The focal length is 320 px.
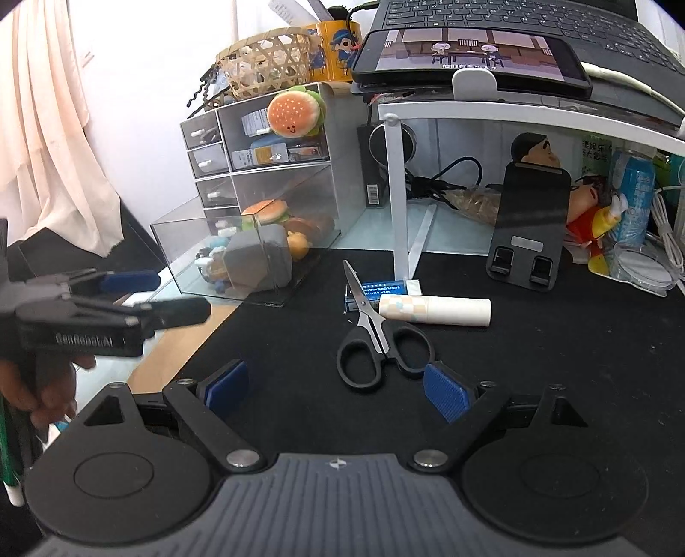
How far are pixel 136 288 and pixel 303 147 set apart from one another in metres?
0.231

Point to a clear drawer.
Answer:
(184,240)

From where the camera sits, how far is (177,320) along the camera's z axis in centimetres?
16.8

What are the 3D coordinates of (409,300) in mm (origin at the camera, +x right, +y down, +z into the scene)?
(50, 8, 222)

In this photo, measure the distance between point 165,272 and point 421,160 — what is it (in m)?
0.402

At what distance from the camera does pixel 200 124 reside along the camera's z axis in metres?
0.358

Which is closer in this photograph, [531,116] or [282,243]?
[531,116]

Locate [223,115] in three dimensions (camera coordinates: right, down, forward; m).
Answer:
(-0.145, -0.220, 0.341)

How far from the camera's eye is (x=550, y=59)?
0.135m

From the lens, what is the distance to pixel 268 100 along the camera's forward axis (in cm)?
31.1

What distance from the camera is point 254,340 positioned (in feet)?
0.791

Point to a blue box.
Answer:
[377,291]

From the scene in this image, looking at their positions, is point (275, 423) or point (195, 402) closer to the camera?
point (195, 402)

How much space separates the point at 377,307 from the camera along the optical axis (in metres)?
0.240

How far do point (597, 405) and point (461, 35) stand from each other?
269 millimetres

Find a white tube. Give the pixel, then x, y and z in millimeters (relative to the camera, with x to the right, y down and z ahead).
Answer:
[437, 309], at (69, 14, 215)

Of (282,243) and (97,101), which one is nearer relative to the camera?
(282,243)

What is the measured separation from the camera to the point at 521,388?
0.532 feet

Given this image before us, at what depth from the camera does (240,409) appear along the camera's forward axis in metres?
0.186

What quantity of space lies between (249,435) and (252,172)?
1.035ft

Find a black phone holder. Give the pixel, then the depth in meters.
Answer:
(529, 227), 0.239 meters

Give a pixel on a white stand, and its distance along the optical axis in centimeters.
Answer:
(398, 193), 22.1 centimeters
